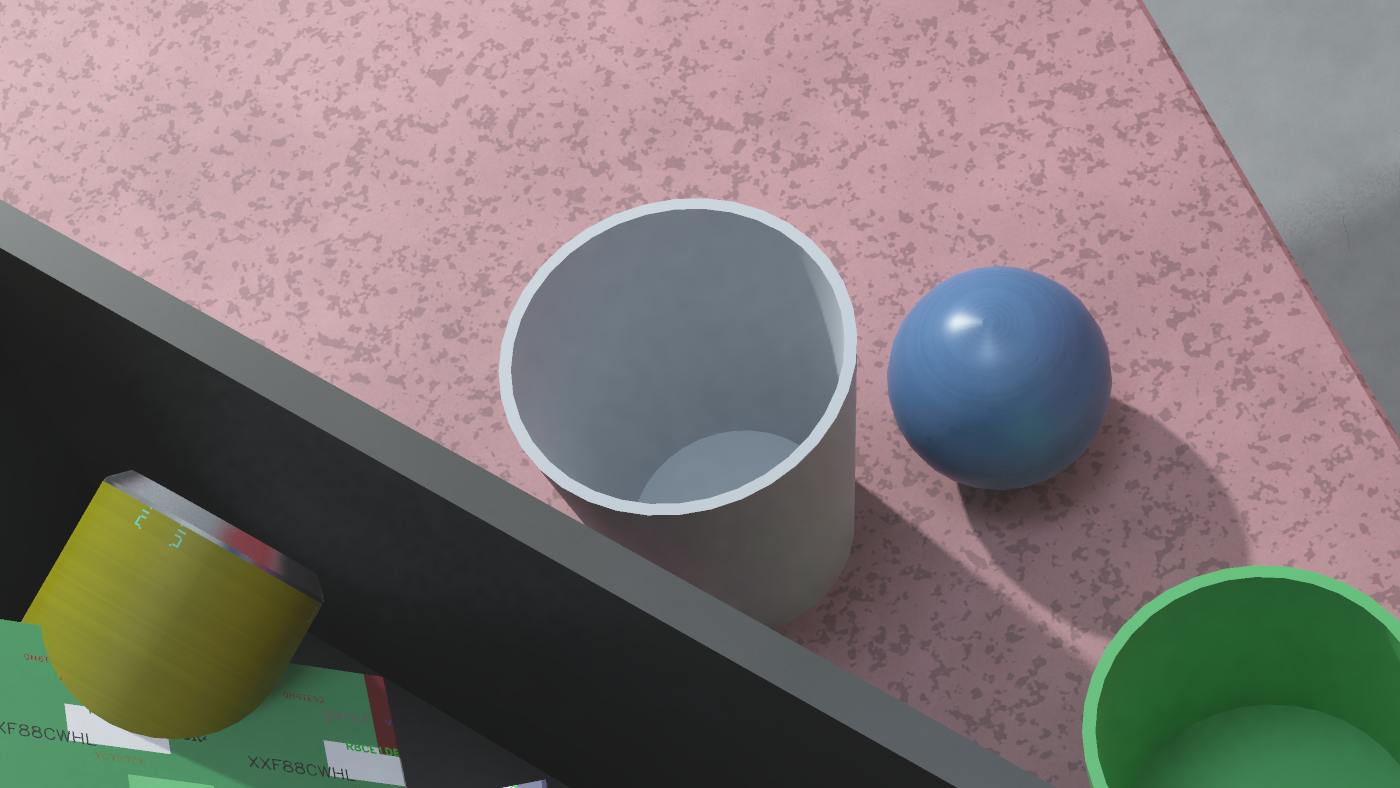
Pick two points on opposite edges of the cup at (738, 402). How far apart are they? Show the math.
True span ≈ 9.1 cm
Edges: (527, 285), (854, 467)
Apparent span = √((854 − 527)² + (467 − 285)²) = 374 px
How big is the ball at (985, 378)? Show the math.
True span ≈ 5.6 cm
Edges: (887, 378), (1111, 378)
Apparent span = 1111 − 887 = 224 px
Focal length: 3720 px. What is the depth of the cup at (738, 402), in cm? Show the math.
Depth = focal length × true span / apparent span = 3720 × 9.1 / 374 = 90.5 cm
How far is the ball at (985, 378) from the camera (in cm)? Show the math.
Depth = focal length × true span / apparent span = 3720 × 5.6 / 224 = 93.0 cm
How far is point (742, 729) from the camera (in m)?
0.80
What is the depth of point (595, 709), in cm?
85.7
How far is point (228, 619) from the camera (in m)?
0.77
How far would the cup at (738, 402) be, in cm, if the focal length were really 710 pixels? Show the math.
Depth = focal length × true span / apparent span = 710 × 9.1 / 374 = 17.3 cm
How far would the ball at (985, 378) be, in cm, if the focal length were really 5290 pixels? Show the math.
Depth = focal length × true span / apparent span = 5290 × 5.6 / 224 = 132.2 cm
